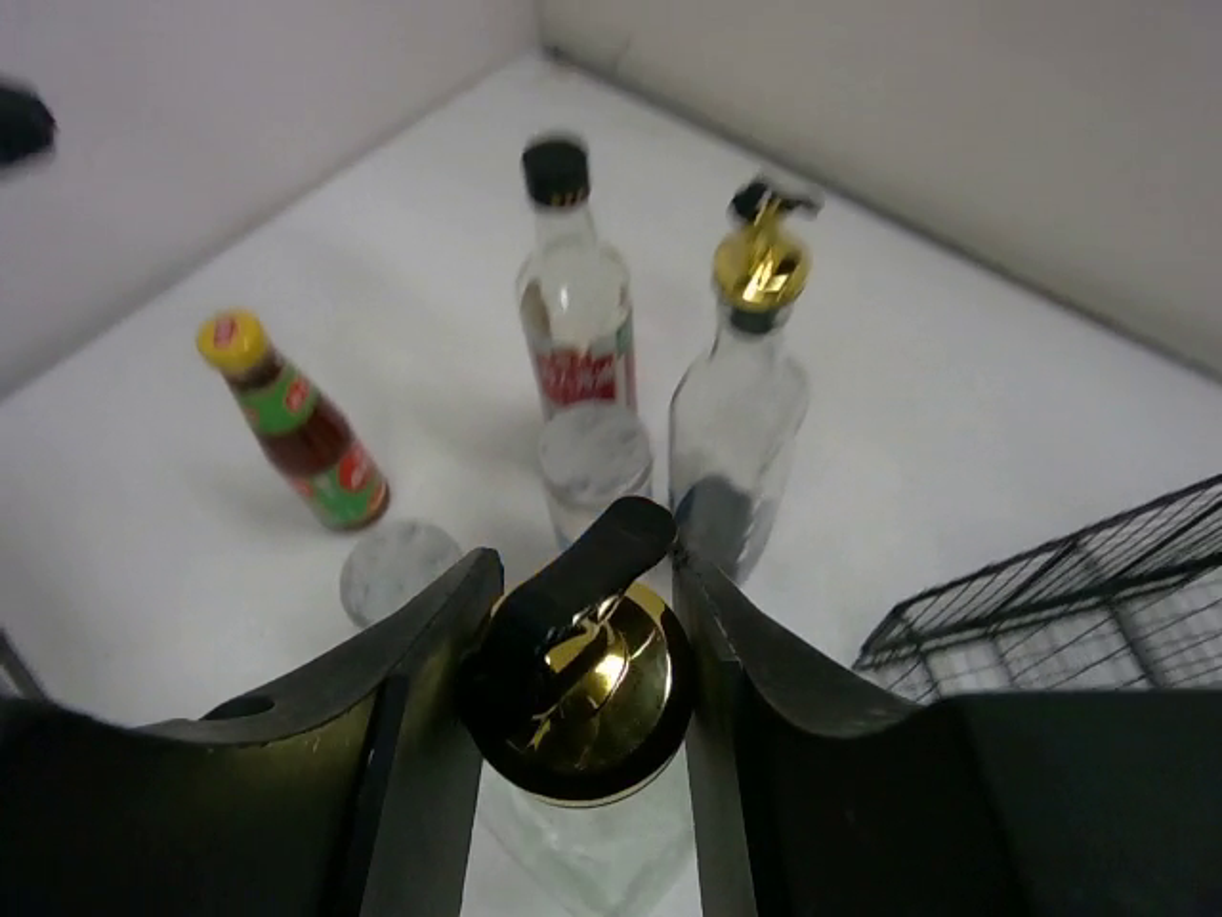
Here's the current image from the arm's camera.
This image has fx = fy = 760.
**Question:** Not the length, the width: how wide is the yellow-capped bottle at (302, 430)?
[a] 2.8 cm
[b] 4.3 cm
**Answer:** [b]

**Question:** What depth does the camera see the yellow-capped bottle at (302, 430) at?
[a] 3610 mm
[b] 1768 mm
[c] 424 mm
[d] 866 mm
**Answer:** [c]

